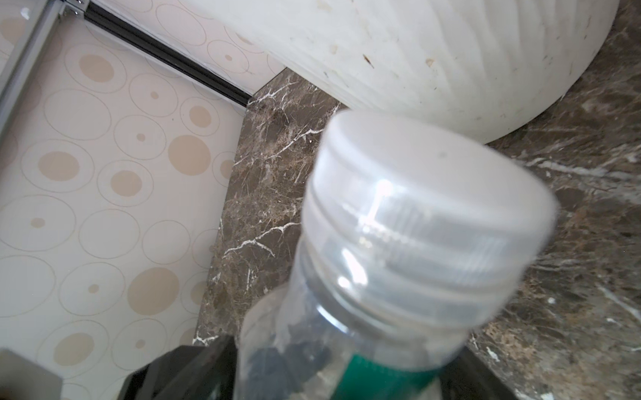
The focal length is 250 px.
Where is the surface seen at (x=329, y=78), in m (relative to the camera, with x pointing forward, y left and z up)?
(0.171, -0.007, 0.077)

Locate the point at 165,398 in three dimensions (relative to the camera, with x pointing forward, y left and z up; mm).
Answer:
(74, 43, -52)

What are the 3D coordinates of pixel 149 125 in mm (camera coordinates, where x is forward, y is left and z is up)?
(674, 430, 177)

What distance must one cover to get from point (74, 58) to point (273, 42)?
0.706 m

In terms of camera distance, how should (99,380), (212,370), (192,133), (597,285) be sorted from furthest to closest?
(192,133) > (99,380) > (597,285) > (212,370)

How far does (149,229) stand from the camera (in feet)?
2.147

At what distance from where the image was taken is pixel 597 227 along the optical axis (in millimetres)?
158

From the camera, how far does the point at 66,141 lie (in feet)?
1.887

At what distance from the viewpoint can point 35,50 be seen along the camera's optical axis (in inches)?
21.07

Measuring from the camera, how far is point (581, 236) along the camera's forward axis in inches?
6.41

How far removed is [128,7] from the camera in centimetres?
59.6

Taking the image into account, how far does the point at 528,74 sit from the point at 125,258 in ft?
2.537

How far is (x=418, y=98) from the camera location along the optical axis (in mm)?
172

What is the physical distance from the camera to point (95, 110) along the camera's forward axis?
60.9 centimetres

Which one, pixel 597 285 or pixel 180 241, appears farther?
pixel 180 241

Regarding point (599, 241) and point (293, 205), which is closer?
point (599, 241)

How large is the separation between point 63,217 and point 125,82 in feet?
1.048

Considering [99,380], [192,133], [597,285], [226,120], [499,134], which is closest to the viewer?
[597,285]

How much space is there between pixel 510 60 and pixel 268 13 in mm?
143

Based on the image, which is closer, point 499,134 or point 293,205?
point 499,134

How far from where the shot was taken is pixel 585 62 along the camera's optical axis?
174 millimetres

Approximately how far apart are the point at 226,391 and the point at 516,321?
200mm

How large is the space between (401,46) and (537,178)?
5.96 inches
